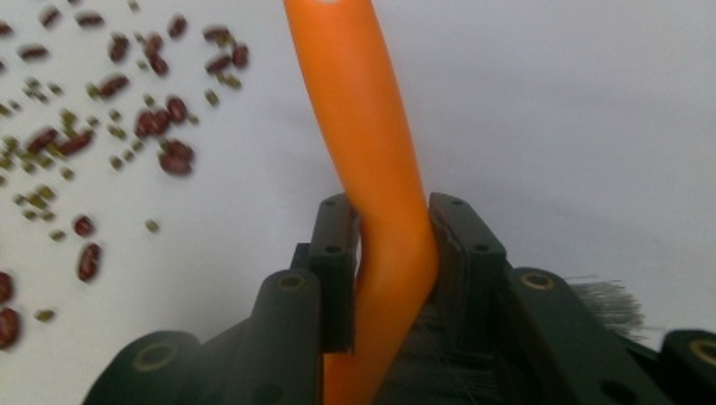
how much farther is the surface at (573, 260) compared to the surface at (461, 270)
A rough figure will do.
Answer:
6 cm
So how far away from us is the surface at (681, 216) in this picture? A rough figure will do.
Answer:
14 cm
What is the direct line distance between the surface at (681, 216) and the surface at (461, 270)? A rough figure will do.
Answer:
12 cm
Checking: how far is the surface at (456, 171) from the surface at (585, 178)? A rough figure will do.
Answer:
5 cm
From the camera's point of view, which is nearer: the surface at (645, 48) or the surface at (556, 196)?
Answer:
The surface at (556, 196)
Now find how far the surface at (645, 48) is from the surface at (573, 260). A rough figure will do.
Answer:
11 cm
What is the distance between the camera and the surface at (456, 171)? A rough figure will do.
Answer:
16 cm
